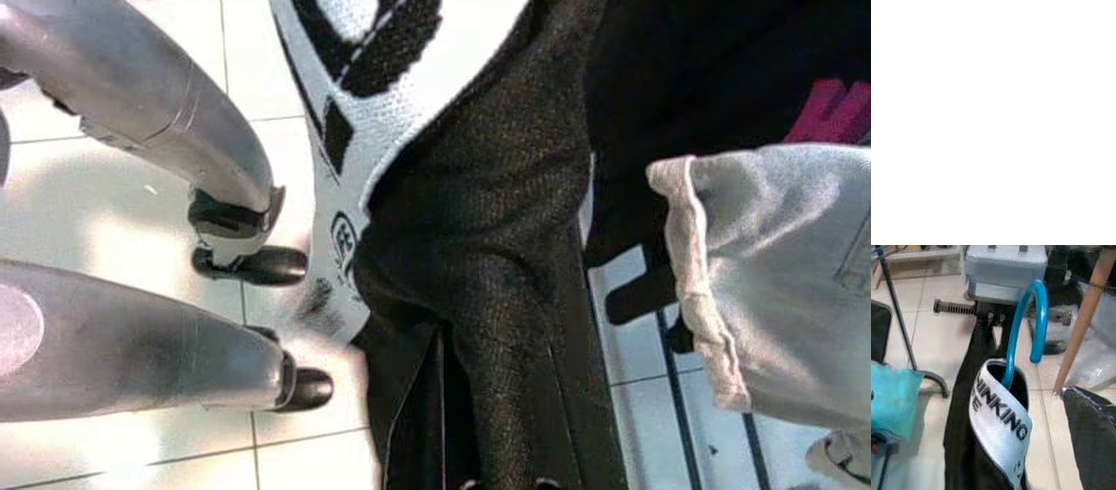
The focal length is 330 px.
Q: farther from camera: pixel (x=1098, y=269) or pixel (x=1106, y=382)?
A: pixel (x=1106, y=382)
Q: closer one? pixel (x=893, y=433) / pixel (x=1113, y=424)
A: pixel (x=1113, y=424)
Q: How far off is pixel (x=1078, y=452) from whoever took this picture? No need to be exact.
A: 11 cm
Q: Give me the range from the camera to pixel (x=1079, y=382). No need to be exact.
A: 128 cm
Q: Estimate the true distance between pixel (x=1106, y=382) and pixel (x=1098, y=269). No need to be exact.
A: 51 cm
Q: What's the depth of pixel (x=1089, y=380) in this frame? No need to be exact.
A: 129 cm
Q: Tell me how far it is between pixel (x=893, y=433) and pixel (x=1079, y=382). No need to be exact.
A: 71 cm
